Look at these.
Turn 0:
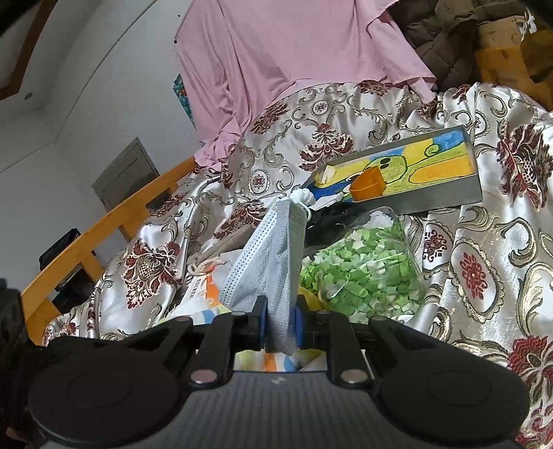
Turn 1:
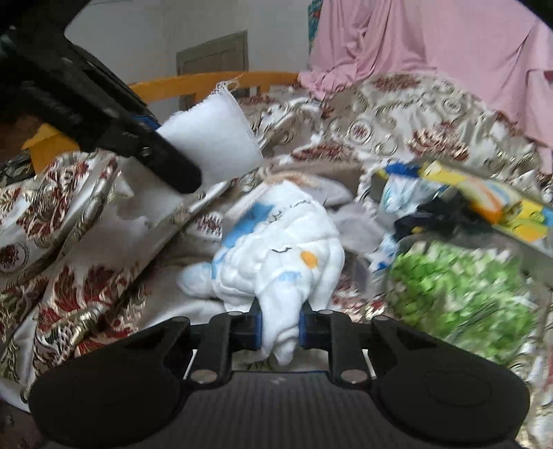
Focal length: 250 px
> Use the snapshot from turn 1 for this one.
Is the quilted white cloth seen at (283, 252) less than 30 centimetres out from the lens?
Yes.
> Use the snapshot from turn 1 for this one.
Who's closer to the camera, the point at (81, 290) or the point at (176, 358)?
The point at (176, 358).
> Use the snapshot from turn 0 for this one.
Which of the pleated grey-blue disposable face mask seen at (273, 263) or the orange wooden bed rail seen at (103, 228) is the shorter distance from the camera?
The pleated grey-blue disposable face mask.
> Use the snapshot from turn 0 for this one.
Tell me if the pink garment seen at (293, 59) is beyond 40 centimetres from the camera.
Yes.
